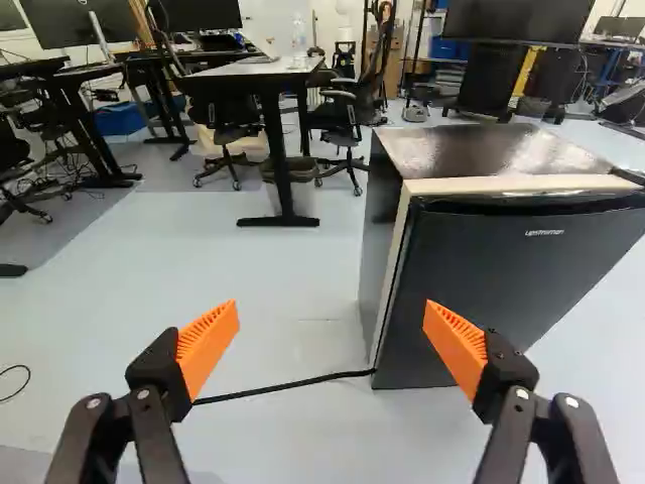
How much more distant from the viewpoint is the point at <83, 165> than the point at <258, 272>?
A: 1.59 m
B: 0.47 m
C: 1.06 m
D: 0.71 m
C: 1.06 m
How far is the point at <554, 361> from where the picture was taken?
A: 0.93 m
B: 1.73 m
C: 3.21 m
A: 0.93 m
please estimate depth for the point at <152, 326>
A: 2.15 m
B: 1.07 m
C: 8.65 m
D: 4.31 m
B: 1.07 m
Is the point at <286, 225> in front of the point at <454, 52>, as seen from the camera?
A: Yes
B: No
A: Yes
